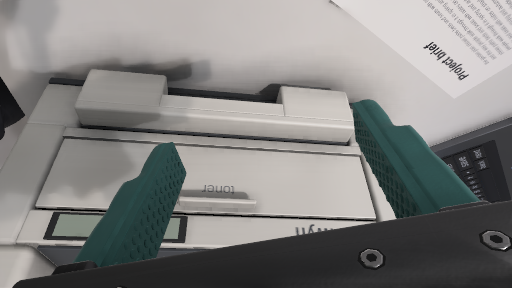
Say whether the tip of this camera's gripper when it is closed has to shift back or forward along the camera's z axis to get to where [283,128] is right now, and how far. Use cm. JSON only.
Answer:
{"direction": "forward", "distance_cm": 13.5}

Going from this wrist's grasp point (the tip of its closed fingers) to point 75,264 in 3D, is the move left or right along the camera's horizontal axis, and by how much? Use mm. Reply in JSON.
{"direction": "left", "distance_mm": 54}

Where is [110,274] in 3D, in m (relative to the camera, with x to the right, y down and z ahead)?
(-0.032, 0.029, 0.069)

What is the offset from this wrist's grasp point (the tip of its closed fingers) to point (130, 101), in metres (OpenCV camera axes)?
(-0.112, -0.035, 0.119)

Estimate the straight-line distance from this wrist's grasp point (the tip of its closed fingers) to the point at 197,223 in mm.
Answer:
117

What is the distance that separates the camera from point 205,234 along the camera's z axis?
9.23 inches

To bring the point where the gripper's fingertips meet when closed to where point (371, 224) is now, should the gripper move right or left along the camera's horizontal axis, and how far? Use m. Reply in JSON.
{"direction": "right", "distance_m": 0.019}

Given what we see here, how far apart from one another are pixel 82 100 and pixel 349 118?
0.237 m

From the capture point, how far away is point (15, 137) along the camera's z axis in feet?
3.662

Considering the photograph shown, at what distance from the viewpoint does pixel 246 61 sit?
30.5cm

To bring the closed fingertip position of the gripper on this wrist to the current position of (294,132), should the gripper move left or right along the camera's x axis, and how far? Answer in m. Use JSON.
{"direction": "right", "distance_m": 0.032}

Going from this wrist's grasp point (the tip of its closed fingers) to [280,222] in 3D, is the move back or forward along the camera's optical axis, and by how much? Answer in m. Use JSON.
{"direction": "forward", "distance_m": 0.096}

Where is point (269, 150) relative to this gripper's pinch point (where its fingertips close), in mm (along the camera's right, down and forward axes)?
(9, 8, 141)

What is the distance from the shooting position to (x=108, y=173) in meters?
0.253

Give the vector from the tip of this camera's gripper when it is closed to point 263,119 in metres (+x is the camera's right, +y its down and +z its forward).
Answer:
(0.003, -0.020, 0.128)

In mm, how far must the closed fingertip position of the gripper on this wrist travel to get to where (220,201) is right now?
105

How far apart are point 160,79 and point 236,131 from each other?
0.086 m

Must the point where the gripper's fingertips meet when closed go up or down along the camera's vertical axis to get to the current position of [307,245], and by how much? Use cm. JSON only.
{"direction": "down", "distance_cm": 2.2}

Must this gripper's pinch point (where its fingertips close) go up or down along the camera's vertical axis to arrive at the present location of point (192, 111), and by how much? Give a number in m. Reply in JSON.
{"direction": "up", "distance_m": 0.027}

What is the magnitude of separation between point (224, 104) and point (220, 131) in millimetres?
25
